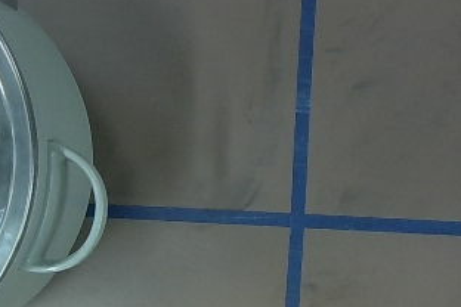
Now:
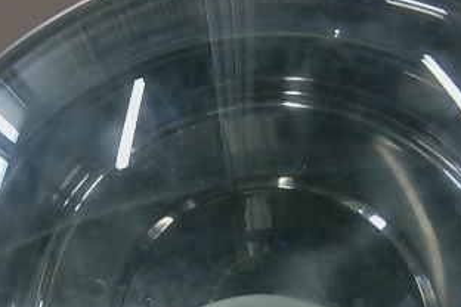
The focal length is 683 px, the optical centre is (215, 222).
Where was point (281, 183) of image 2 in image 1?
out of view
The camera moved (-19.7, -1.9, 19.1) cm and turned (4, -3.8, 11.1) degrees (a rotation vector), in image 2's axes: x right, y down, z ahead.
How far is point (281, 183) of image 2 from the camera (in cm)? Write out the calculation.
Same point in image 1: out of view, so can't triangulate
Depth by eye ≈ 24.9 cm
